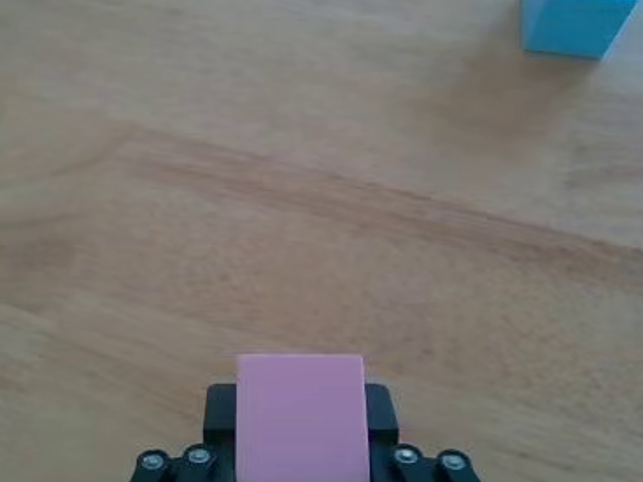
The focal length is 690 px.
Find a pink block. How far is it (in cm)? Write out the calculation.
Location: (300, 402)
Edges: (237, 420), (365, 420)
Apparent span = 365 - 237 = 128 px
Actual span ≈ 2.8 cm
Distance = focal length * actual span / apparent span = 690 * 2.8 / 128 = 15.1 cm
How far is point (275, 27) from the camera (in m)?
0.27
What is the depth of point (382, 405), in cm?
16.1
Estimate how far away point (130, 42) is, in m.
0.27
